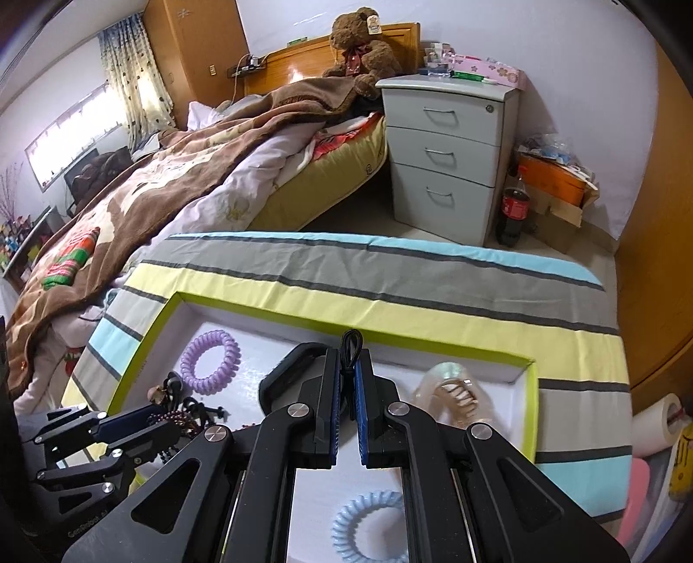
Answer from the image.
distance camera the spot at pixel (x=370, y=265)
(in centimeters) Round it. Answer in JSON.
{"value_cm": 23}
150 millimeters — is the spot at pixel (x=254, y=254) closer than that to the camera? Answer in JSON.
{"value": false}
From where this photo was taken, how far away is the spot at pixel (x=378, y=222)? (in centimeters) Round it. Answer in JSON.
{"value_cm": 107}
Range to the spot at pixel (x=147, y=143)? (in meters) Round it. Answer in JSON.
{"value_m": 1.62}
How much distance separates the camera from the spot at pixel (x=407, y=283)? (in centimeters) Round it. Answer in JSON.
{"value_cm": 21}
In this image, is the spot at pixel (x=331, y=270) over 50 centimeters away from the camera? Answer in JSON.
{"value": false}
